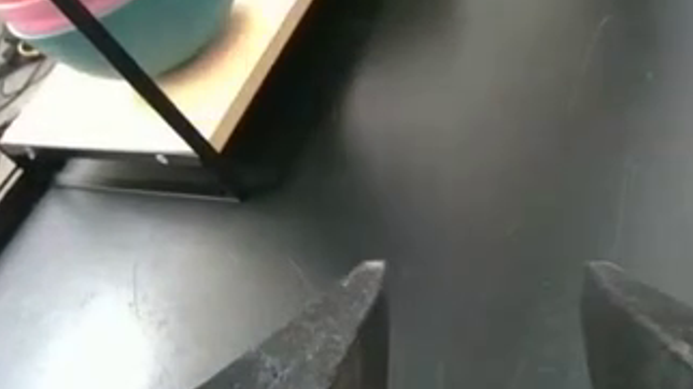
Depth estimate for the spot at pixel (455, 130), please.
[1] 39.4 cm
[2] 24.7 cm
[1]
Depth reading at the spot at pixel (220, 317)?
[1] 91.4 cm
[2] 38.8 cm
[3] 59.6 cm
[2]
Which one's further back, the spot at pixel (354, 20) or the spot at pixel (461, 344)?
[1] the spot at pixel (461, 344)
[2] the spot at pixel (354, 20)
[2]
Need to know the nearer one: the spot at pixel (416, 289) or the spot at pixel (317, 80).
[1] the spot at pixel (317, 80)
[2] the spot at pixel (416, 289)
[2]
Range to the spot at pixel (308, 200)?
[1] 41.1 cm
[2] 88.4 cm
[1]
Calculate the distance from the spot at pixel (416, 289) to the spot at pixel (220, 317).
[1] 7.5 cm
[2] 5.0 cm
[3] 11.4 cm
[4] 17.3 cm
[3]
